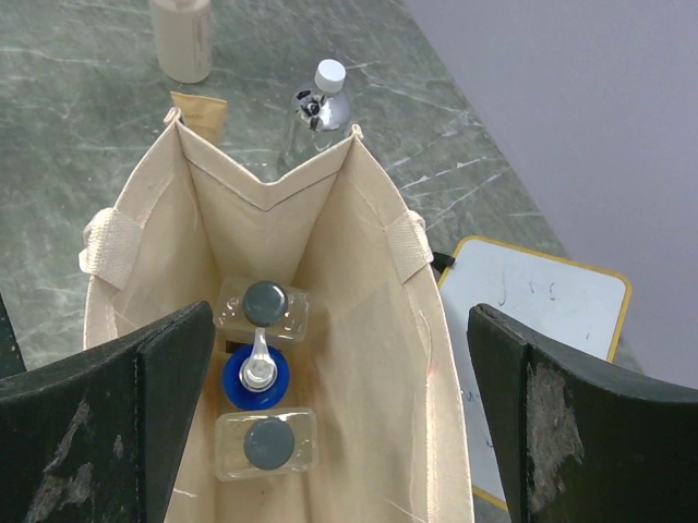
- TCP lateral offset to the blue-capped bottle: Left 0.07 meters
- the blue-capped bottle offset from fingertips along pointing direction: 0.05 meters
